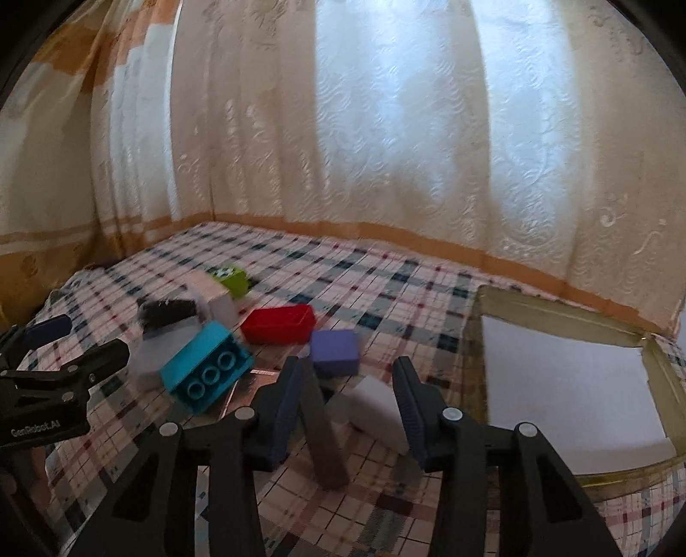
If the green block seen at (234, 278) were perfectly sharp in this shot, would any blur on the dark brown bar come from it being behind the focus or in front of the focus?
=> in front of the focus
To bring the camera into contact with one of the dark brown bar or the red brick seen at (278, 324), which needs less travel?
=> the dark brown bar
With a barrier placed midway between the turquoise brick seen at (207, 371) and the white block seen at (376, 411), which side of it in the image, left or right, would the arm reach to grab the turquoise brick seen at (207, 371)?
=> left
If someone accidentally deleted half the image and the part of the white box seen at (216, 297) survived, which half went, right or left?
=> right
